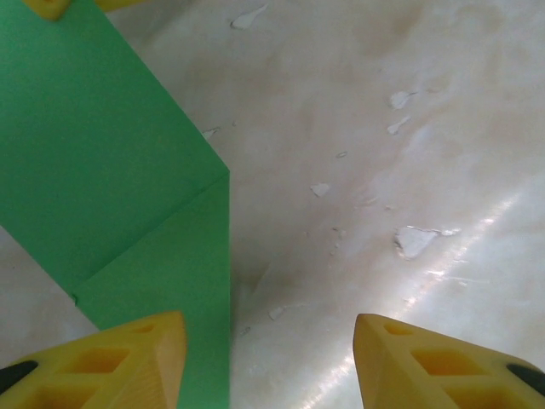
Tell me how far into the scene the paper located at 102,170 sits, measured from the camera. Round it.
0.10 m
Of point 59,353 and point 353,318, which has the smaller depth?
point 59,353
Which object has the greater depth, point 62,377 or point 301,240?
point 301,240
What's the as-the-crow-flies distance from the paper located at 102,170 to point 264,208? Round it.
0.06 m
Can you tell how far point 379,388 is from the camera? Round it.
0.08 m
